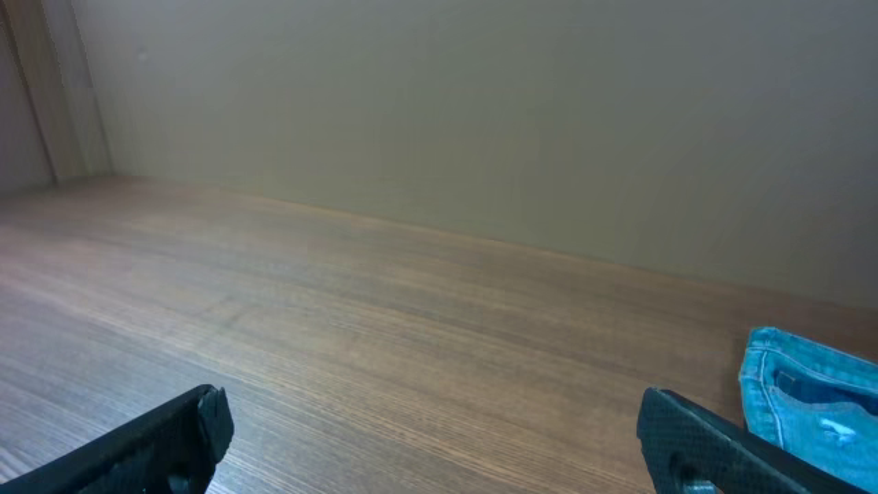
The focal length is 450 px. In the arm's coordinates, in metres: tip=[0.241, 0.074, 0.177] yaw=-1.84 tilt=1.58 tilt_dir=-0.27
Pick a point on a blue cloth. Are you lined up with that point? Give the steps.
Blue cloth: at (810, 386)
Spot straight below the gripper: below the picture
Offset right in the picture ≈ 0.309 m
Offset up in the picture ≈ 0.208 m
Picture right, in the arm's axes = (cos(yaw), sin(yaw)) = (cos(-1.84), sin(-1.84)) = (-0.266, -0.964)
Picture up, in the arm's axes = (-sin(yaw), cos(yaw)) = (0.964, -0.266)
Move = offset right · picture right + offset up · picture up = 0.309 · (-0.266, -0.964) + 0.208 · (0.964, -0.266) = (0.118, -0.353) m
Goal = tip + move = (0.241, 0.074) + (0.118, -0.353) = (0.359, -0.279) m
Length of the move = √(0.118² + (-0.353)²) = 0.372 m
Lined up (within 0.02 m)? 0.372 ≥ 0.02, so no
